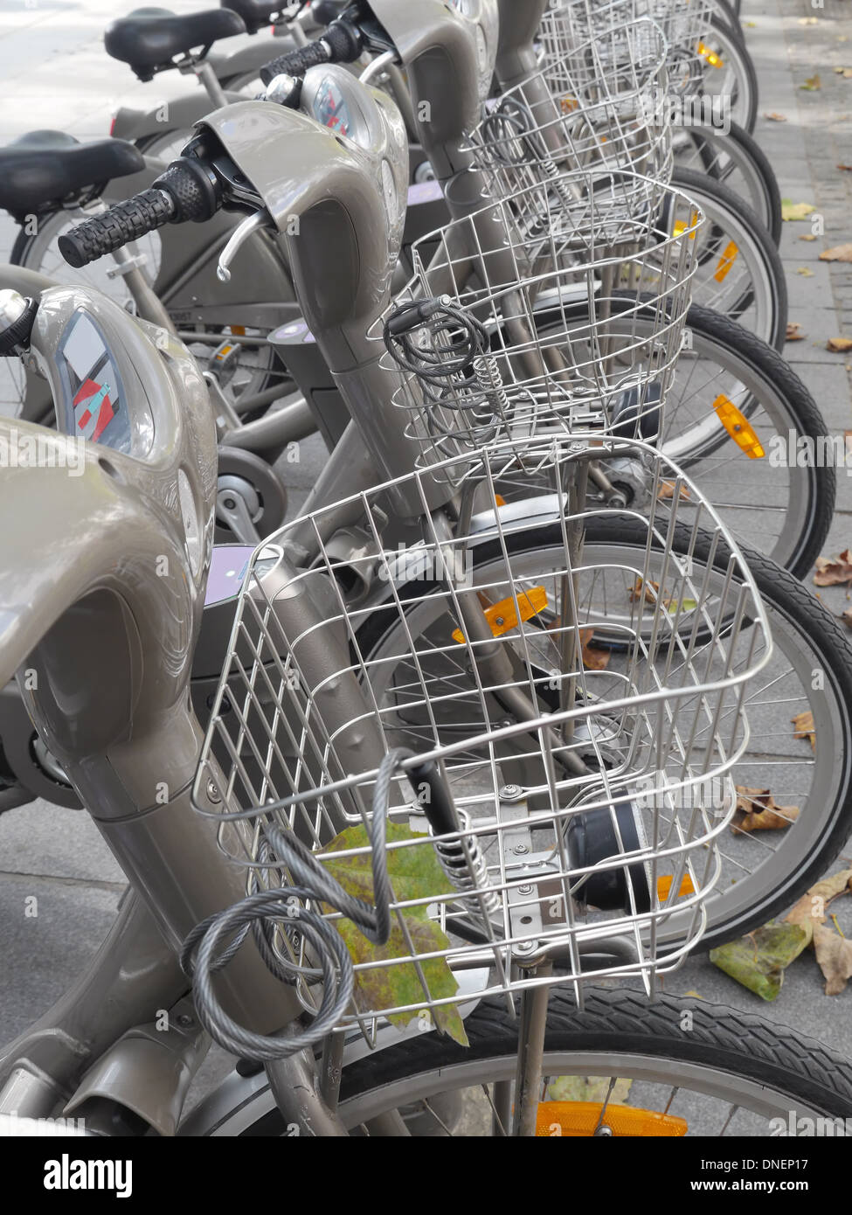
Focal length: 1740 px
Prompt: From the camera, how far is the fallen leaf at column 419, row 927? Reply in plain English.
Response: I'd estimate 99 cm.

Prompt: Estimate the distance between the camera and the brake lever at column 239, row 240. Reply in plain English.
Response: It's roughly 121 cm from the lens.

